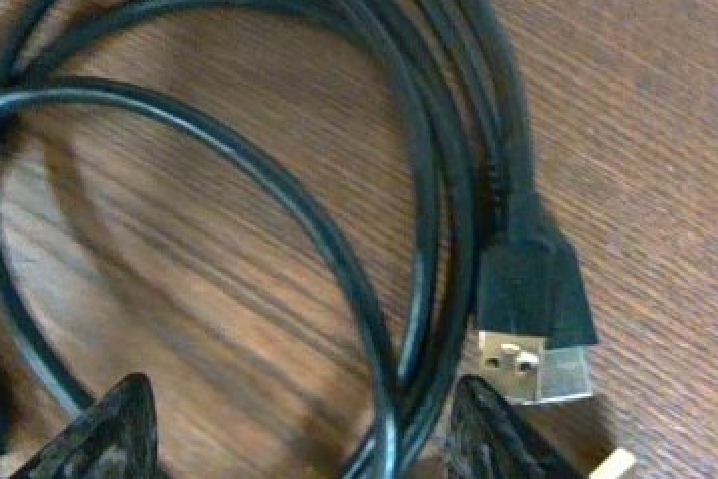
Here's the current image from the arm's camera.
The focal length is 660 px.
The plug at (x=535, y=331) is approximately 22 millimeters in width.
The camera sees the plug at (x=535, y=331) at a depth of 132 millimeters.
Lengthwise, the plug at (x=535, y=331) comes in at around 44 millimeters.
